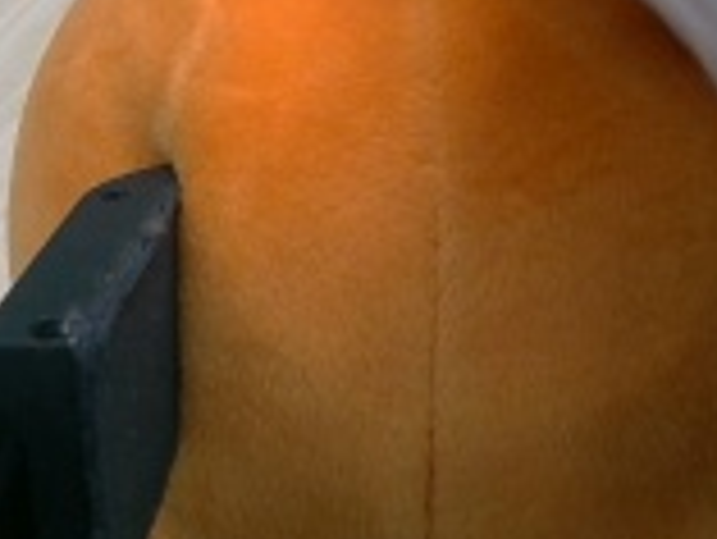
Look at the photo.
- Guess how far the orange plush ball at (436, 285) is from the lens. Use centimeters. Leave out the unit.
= 8
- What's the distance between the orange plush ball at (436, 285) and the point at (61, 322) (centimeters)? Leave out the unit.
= 3
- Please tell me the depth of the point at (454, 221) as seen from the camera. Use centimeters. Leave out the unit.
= 8
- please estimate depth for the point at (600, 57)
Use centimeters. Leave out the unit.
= 8
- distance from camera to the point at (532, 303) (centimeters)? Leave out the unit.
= 8
